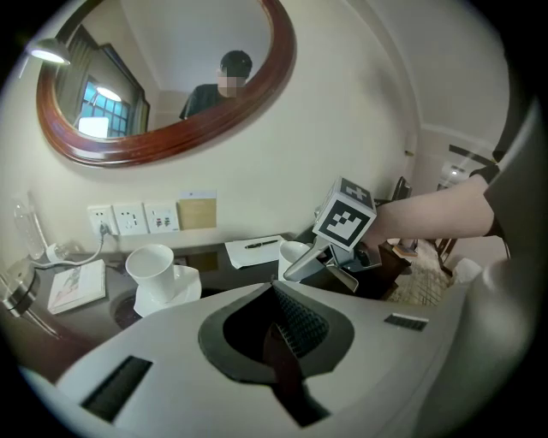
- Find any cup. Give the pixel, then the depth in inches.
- x=294, y=252, 11.9 in
